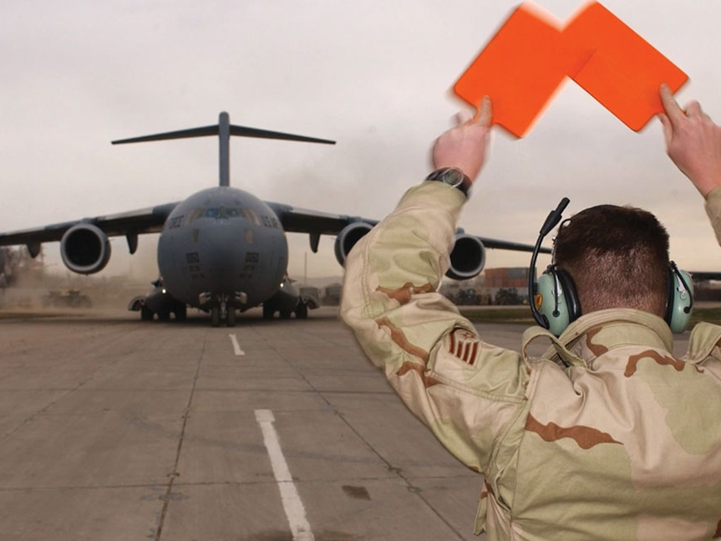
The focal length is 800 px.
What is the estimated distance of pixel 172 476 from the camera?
544 cm

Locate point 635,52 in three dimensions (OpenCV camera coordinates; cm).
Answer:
(58, -46, 168)

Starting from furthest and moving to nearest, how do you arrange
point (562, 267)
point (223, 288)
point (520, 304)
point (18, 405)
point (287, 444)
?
point (520, 304), point (223, 288), point (18, 405), point (287, 444), point (562, 267)

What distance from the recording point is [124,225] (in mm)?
29043

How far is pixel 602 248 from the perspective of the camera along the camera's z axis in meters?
1.71

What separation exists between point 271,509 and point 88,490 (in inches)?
50.2

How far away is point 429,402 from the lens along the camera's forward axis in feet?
5.20

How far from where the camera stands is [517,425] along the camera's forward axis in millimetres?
1498

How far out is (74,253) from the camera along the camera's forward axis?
25.9m

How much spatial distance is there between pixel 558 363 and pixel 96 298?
64.1 meters

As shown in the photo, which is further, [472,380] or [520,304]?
[520,304]

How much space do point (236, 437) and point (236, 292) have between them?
52.5ft

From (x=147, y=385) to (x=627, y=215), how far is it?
8.99 metres

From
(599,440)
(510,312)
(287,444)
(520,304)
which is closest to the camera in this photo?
(599,440)

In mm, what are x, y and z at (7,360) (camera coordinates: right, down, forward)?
(-5798, 1483, 13453)

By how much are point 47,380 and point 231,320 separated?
13.4 metres

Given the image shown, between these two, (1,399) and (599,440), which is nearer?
(599,440)

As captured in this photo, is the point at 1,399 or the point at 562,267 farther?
the point at 1,399

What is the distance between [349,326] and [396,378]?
15 cm

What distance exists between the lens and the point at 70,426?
724 cm

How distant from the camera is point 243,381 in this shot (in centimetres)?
1037

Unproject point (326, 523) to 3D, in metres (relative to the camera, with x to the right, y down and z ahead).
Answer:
(-0.19, 1.38, 4.39)

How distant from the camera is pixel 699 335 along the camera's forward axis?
1723mm
